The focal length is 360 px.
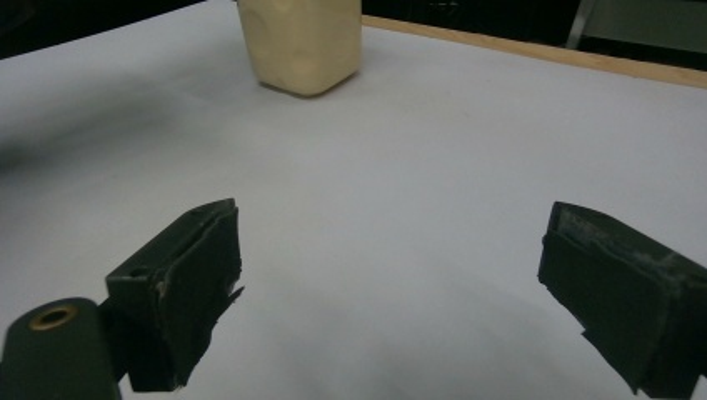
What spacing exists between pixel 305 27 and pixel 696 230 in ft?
0.89

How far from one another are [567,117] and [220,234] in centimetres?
28.0

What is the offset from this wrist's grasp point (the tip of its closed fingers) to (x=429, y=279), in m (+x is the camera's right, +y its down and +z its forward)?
(0.028, 0.032, 0.061)

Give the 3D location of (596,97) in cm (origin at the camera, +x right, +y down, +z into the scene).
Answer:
(19.8, -8.3, 29.3)

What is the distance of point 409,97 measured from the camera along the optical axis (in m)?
0.31

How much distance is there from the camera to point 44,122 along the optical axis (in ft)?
1.01

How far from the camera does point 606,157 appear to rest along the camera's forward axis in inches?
9.21

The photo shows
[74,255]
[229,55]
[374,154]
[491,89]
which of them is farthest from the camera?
[229,55]

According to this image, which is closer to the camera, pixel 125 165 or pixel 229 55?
pixel 125 165

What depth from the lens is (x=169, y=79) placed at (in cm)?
36.3

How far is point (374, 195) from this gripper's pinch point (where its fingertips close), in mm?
106

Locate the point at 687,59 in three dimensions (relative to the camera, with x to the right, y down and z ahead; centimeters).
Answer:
(118.7, -49.8, 128.0)

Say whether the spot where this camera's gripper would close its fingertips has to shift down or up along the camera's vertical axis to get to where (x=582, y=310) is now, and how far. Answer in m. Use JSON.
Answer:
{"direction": "down", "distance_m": 0.018}

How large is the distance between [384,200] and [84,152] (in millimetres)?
231

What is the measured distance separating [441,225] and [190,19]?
506 millimetres

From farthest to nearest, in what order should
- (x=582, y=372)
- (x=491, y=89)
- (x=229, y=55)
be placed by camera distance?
(x=229, y=55)
(x=491, y=89)
(x=582, y=372)

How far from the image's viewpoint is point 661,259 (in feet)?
0.21

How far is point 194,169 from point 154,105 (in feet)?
0.39

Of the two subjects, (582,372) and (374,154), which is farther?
(374,154)

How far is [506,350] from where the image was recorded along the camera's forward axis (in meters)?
0.15

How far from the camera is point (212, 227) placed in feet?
0.26

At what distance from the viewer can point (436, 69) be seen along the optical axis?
34.9 centimetres

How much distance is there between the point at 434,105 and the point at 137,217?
22.7 centimetres

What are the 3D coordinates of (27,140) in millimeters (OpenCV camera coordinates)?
(-260, -47, 288)

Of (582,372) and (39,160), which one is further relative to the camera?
(39,160)

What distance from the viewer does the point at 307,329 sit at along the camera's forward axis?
0.516 ft

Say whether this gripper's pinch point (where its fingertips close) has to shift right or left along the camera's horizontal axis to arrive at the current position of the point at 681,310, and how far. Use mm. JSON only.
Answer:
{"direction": "right", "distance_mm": 44}
